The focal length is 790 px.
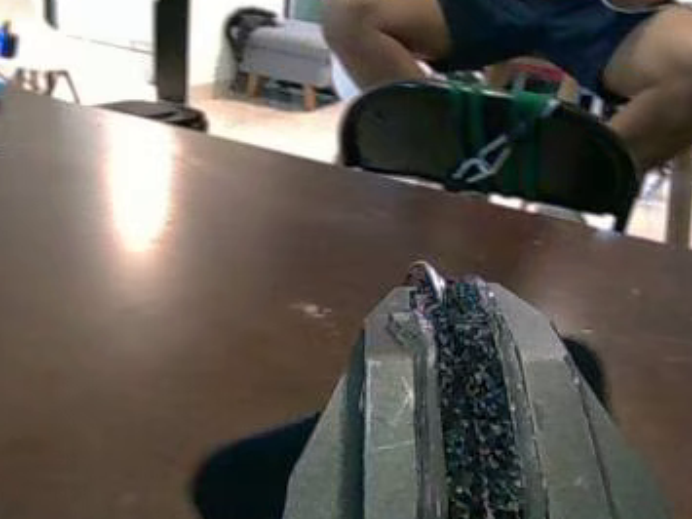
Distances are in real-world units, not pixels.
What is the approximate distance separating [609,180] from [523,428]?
0.98 m

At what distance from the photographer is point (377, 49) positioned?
125.1cm

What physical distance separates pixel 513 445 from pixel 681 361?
0.42 meters

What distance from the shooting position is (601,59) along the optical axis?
1232mm

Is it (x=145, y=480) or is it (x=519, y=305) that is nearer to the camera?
(x=519, y=305)

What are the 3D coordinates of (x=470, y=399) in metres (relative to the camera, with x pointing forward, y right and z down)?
(0.084, 0.013, 0.014)

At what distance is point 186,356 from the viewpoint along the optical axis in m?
0.42

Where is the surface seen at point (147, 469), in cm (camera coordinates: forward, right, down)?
(33.1, -8.1, 8.5)

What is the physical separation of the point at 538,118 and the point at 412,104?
16.8 cm

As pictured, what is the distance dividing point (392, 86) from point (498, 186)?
194 mm

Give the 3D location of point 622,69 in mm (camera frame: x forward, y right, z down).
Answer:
(1177, 420, -290)

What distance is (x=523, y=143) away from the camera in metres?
1.01

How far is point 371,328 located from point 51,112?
34.08 inches

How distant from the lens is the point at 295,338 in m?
0.44

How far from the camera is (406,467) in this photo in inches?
3.01

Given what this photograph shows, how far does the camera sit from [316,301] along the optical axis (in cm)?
48.9

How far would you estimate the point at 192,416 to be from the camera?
368 millimetres

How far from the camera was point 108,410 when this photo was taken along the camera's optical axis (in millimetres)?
368

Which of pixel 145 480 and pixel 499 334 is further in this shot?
pixel 145 480

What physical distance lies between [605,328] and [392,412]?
435 millimetres
